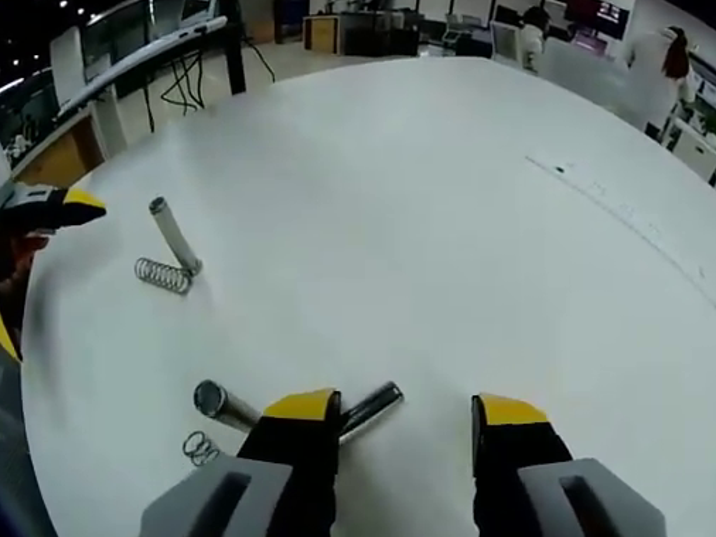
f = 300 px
1. depth from camera for the spot at (425, 166)
Roughly is fine.
Approx. 258mm
2. In this picture, how far from the camera is the spot at (336, 311)? Roughly is fine.
Approx. 165mm
3. Could you check which is nearer to the camera, the spot at (184, 259) or the spot at (464, 184)?
The spot at (184, 259)
4. dist the spot at (611, 432) to the spot at (336, 311)? Roughly is fine.
Approx. 175mm
